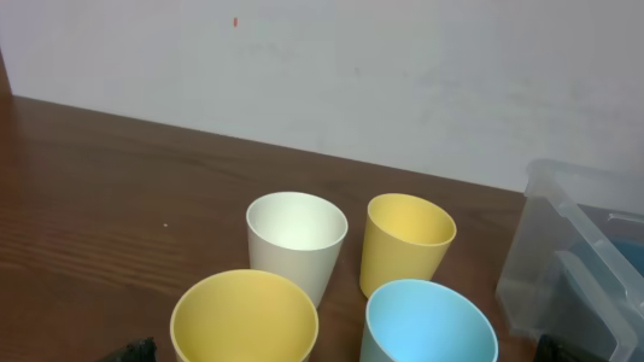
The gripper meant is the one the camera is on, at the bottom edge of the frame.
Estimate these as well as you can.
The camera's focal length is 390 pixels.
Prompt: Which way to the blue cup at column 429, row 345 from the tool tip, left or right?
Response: right

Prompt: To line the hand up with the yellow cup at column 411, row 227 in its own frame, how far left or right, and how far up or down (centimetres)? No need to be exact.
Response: 7 to the right, then 9 down

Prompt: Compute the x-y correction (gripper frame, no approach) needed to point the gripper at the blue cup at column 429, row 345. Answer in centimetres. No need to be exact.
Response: 6 to the right, then 13 down

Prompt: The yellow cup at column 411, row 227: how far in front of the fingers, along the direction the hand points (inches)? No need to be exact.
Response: 10

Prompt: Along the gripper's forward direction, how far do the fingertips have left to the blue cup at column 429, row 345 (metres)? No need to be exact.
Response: 0.13

